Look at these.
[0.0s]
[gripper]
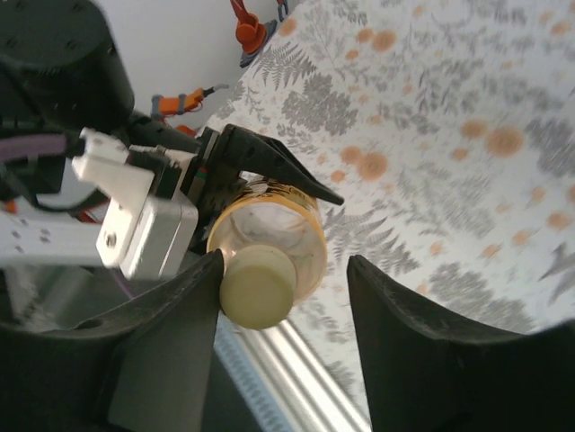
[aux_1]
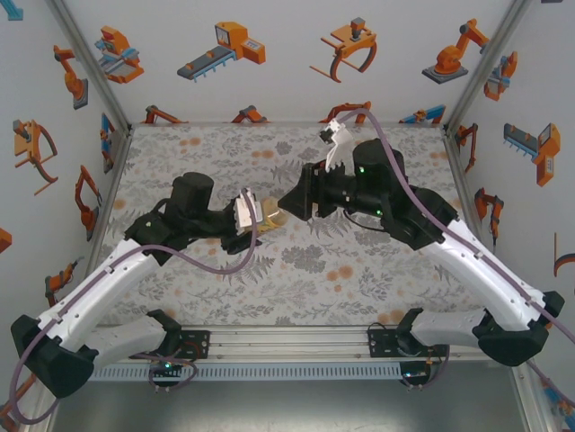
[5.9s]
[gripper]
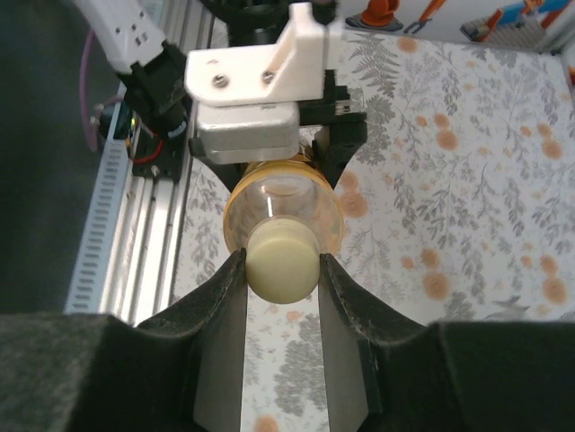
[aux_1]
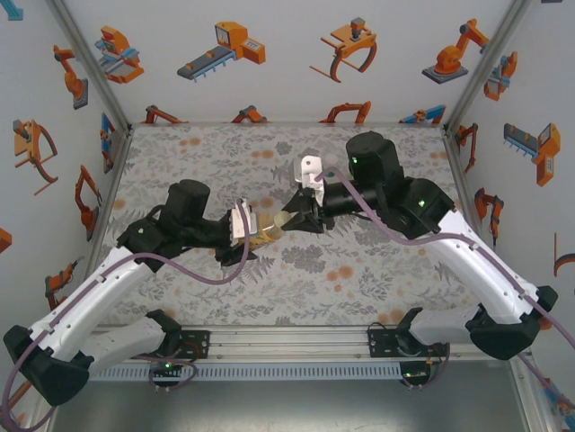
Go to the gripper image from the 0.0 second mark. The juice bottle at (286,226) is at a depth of seven inches.
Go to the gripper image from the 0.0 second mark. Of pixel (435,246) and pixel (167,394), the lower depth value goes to pixel (167,394).
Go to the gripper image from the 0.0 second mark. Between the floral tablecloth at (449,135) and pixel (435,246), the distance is six inches.
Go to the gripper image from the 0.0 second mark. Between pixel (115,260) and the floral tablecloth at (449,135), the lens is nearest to pixel (115,260).
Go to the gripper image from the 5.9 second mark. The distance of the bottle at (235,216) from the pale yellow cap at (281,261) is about two inches.
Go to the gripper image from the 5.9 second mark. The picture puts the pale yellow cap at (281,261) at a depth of five inches.
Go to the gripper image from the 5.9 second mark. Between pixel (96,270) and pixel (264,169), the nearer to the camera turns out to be pixel (264,169).
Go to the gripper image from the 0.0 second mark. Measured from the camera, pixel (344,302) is twenty inches away.
